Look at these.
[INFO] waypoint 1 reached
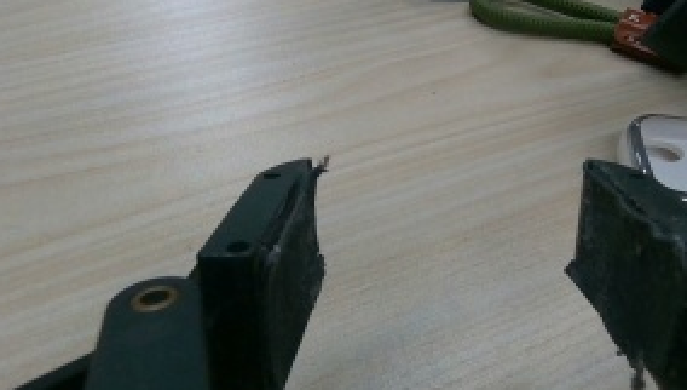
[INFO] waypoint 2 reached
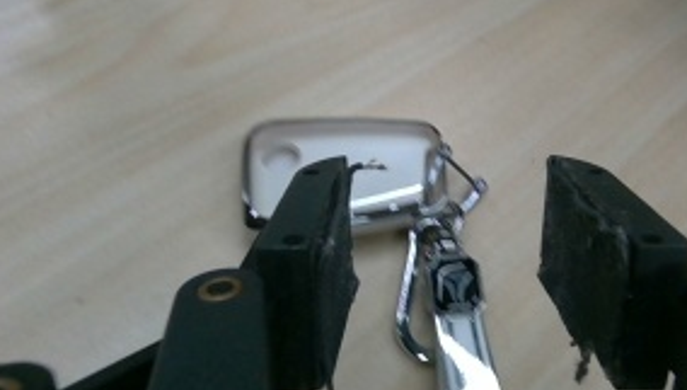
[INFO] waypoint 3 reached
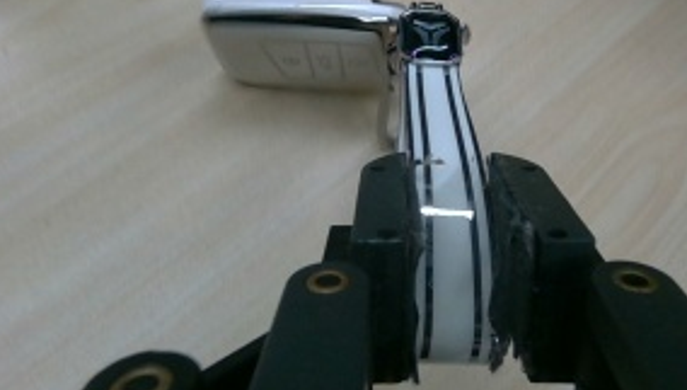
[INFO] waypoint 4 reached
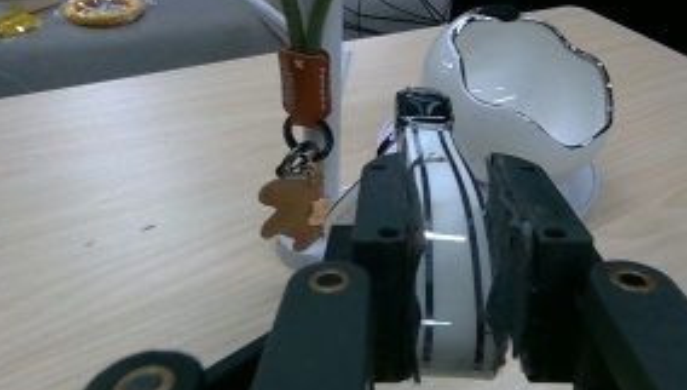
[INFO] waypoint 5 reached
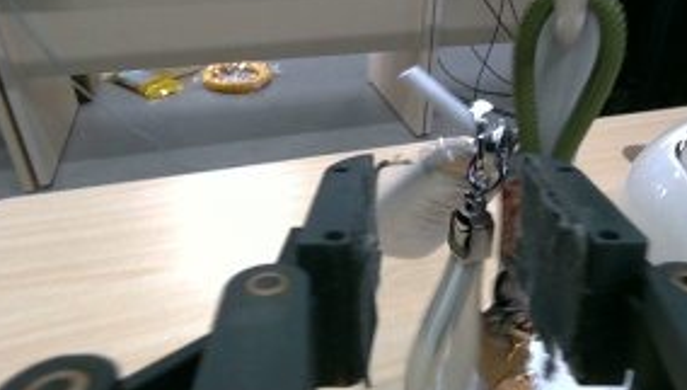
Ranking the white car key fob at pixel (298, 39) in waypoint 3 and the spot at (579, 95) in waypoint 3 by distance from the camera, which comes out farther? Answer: The more distant is the spot at (579, 95) in waypoint 3.
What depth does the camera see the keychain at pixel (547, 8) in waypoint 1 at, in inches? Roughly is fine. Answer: Looks like 9 inches.
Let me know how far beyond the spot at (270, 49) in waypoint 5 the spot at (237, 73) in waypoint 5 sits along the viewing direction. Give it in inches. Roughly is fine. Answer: By about 30 inches.
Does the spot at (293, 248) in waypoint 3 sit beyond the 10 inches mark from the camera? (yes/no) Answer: No.
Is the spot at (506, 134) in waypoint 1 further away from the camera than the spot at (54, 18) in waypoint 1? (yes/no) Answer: No.
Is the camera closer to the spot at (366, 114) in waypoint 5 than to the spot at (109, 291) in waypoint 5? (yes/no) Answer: No.
